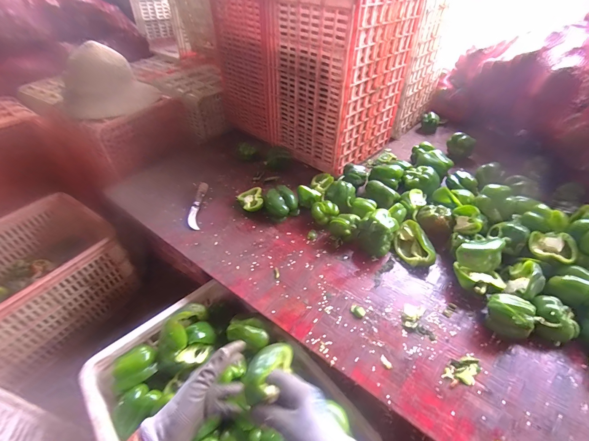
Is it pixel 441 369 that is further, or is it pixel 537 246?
pixel 537 246

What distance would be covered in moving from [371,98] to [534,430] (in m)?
0.858

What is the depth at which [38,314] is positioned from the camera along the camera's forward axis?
881 millimetres

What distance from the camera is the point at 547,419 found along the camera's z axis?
1.550 feet

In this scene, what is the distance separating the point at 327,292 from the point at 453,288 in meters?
0.291

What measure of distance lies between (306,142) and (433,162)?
1.357ft

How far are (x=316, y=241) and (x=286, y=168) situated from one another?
1.238 ft

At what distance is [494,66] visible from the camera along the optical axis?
1.034m

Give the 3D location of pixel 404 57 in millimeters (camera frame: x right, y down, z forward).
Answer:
(361, -534, 944)

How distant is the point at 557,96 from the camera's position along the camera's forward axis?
2.623ft

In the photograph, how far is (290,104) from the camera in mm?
968

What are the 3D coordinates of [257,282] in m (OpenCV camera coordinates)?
(-0.085, 0.141, 0.659)

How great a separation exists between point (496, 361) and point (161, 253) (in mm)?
1088

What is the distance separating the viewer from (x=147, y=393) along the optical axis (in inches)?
22.97

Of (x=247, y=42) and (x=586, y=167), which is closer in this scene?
(x=586, y=167)

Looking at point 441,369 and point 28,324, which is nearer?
point 441,369

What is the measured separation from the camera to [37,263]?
1173 millimetres

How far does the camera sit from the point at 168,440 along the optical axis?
1.135 ft

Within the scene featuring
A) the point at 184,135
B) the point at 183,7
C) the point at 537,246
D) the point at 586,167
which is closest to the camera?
the point at 537,246

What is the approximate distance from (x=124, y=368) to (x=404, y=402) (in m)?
0.548

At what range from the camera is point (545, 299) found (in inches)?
22.58

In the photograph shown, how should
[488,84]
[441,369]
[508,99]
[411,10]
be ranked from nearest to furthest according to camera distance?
[441,369] < [411,10] < [508,99] < [488,84]

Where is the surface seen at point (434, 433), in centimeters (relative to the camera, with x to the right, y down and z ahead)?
(22.3, 33.9, 45.7)
